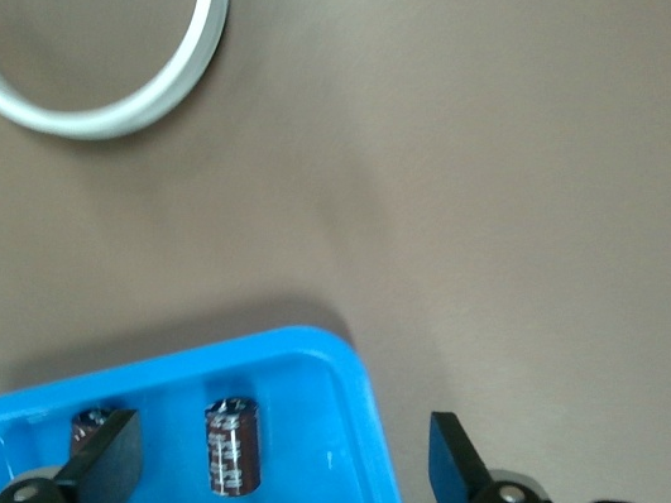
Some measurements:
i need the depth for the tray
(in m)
0.282

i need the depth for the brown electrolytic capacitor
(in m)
0.242

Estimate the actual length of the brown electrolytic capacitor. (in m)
0.049

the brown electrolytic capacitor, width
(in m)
0.025

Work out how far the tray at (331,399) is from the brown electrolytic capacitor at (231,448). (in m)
0.065

